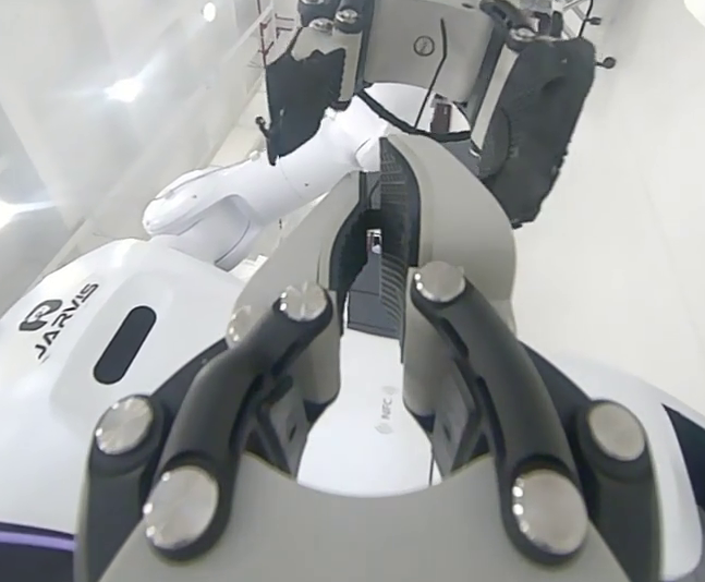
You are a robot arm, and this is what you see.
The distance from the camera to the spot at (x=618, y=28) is 2.263 metres.
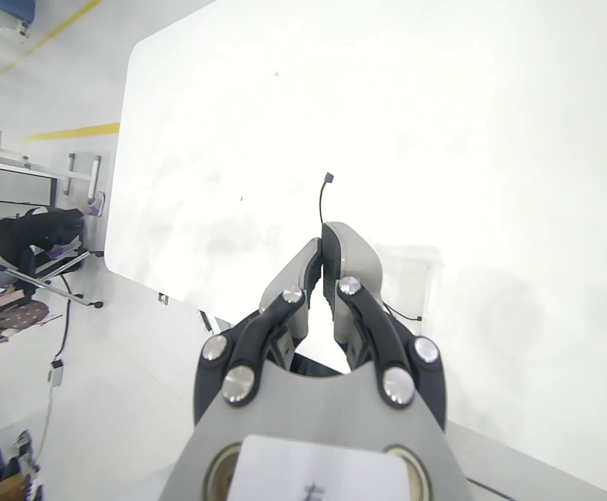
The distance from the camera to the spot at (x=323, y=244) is 0.118 metres.
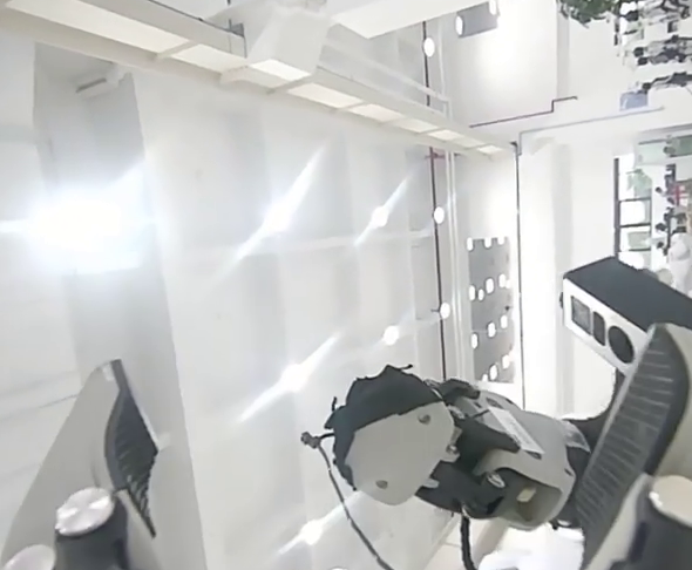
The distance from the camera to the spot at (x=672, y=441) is 0.077 metres.
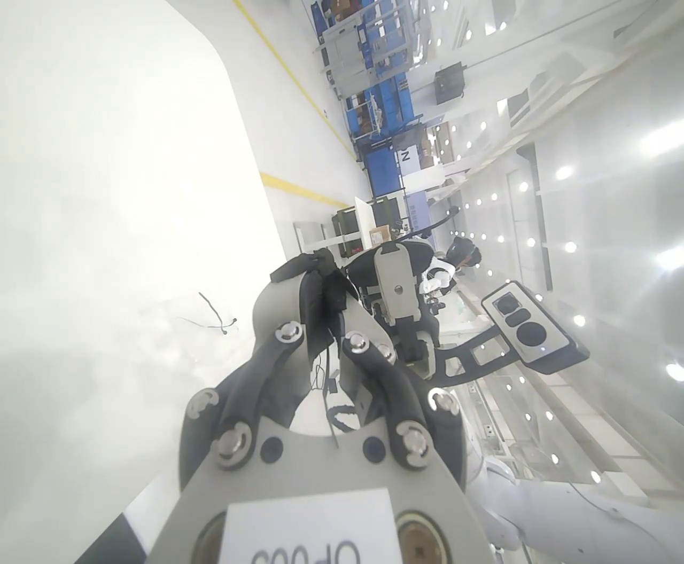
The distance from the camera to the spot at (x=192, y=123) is 0.370 metres.
